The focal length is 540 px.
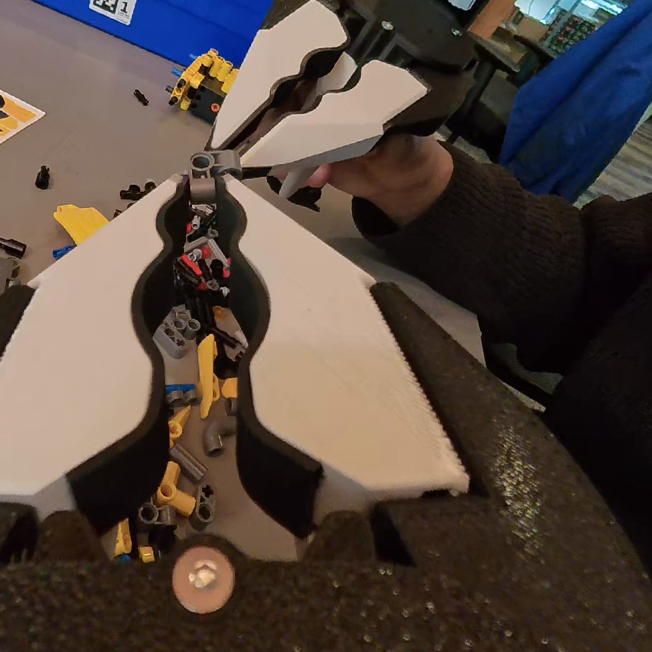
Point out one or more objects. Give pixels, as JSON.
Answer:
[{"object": "small grey connector", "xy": [208, 170]}]

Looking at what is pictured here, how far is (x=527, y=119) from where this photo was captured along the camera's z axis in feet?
5.435

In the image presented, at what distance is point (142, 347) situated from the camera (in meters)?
0.080

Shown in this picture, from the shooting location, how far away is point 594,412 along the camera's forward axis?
363 mm

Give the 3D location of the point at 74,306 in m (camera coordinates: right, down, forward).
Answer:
(-0.043, -0.004, 0.084)

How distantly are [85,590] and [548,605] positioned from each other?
0.149 ft

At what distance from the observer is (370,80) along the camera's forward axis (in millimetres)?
210

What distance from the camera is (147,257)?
96mm

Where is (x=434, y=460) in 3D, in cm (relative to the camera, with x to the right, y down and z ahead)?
(1.2, 1.5, 7.6)

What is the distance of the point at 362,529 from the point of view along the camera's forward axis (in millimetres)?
66

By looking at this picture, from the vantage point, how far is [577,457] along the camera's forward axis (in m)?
0.374

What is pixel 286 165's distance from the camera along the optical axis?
0.182 m
